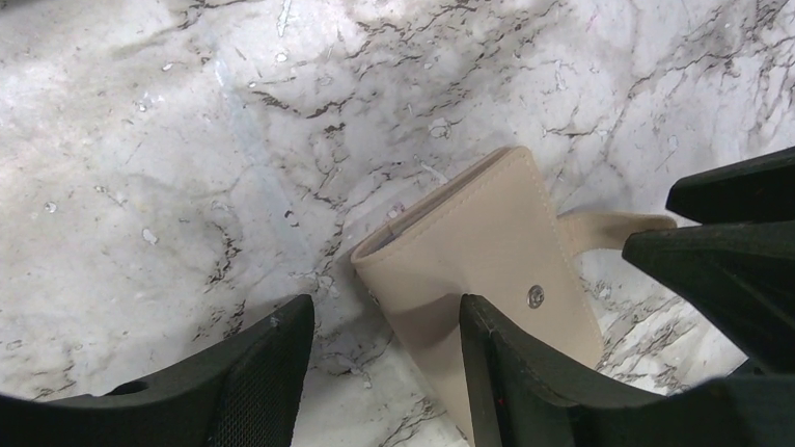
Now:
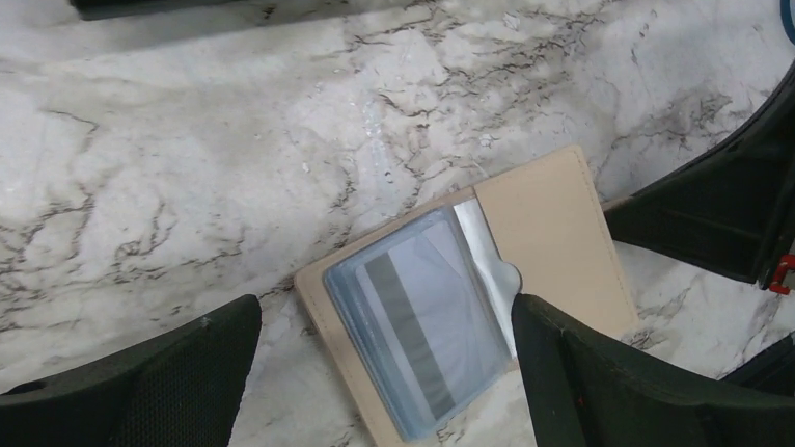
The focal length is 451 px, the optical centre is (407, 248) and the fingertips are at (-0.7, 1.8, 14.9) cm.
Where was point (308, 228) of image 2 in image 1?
[177, 322]
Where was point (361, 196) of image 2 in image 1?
[252, 257]
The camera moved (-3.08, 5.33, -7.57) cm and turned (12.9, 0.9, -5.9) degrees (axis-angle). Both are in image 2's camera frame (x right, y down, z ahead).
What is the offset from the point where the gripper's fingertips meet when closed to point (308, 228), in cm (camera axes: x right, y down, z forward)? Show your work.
In image 1: (177, 322)
Lens distortion: small
With the camera's turn undone = (177, 322) rotated by (-12.9, -0.9, 5.9) degrees = (142, 406)
Parallax in y = 406 - 228 = 178 px
Pixels from centre = 406 - 248 = 158 px
Depth = (focal length * move down - pixels from centre * move ahead) / parallax = (451 * 5.33 - 158 * (-7.57)) / 178 = (2403.83 - (-1196.06)) / 178 = 3599.89 / 178 = 20.2 cm
Right of the camera = (x - centre x) * depth / focal length = (308 - 407) * 20.2 / 451 = -4.4 cm
Down from the camera = (y - centre y) * depth / focal length = (228 - 248) * 20.2 / 451 = -0.9 cm
Offset = (right, down, depth) - fingertips = (-4.4, -0.9, 20.2) - (-0.7, 1.8, 14.9) = (-3.7, -2.7, 5.3) cm
Would closing now pinch that exact spot? no
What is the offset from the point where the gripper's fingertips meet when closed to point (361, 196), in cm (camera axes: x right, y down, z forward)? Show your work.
In image 1: (252, 257)
Lens distortion: small
With the camera's turn undone = (252, 257) rotated by (-12.9, -0.9, 5.9) degrees = (234, 344)
Parallax in y = 344 - 196 = 148 px
Pixels from centre = 344 - 248 = 96 px
Depth = (focal length * move down - pixels from centre * move ahead) / parallax = (451 * 5.33 - 96 * (-7.57)) / 148 = (2403.83 - (-726.72)) / 148 = 3130.55 / 148 = 21.2 cm
Right of the camera = (x - centre x) * depth / focal length = (361 - 407) * 21.2 / 451 = -2.2 cm
Down from the camera = (y - centre y) * depth / focal length = (196 - 248) * 21.2 / 451 = -2.4 cm
Offset = (right, down, depth) - fingertips = (-2.2, -2.4, 21.2) - (-0.7, 1.8, 14.9) = (-1.5, -4.2, 6.3) cm
Would closing now pinch that exact spot? no
